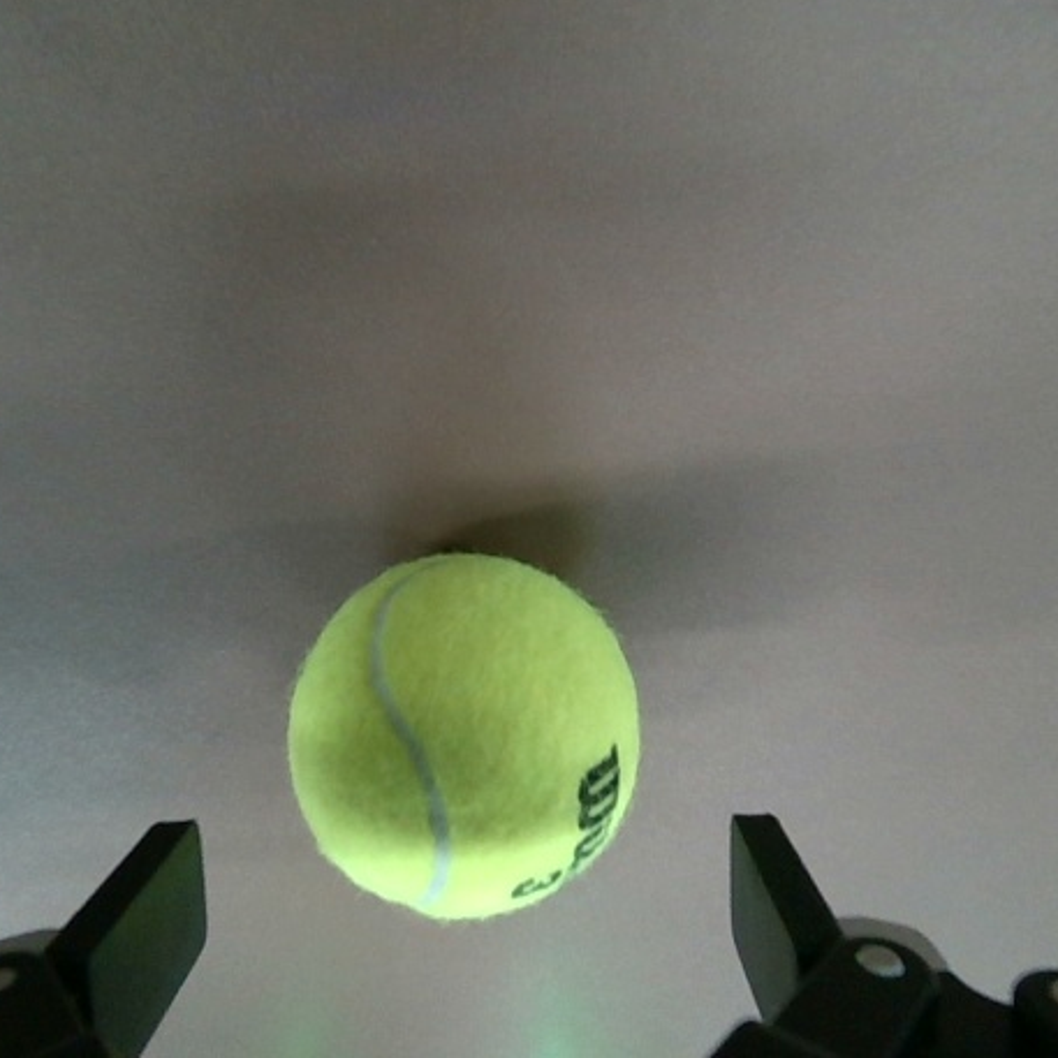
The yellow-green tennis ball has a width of 5.7 cm.
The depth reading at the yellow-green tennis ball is 13.5 cm.
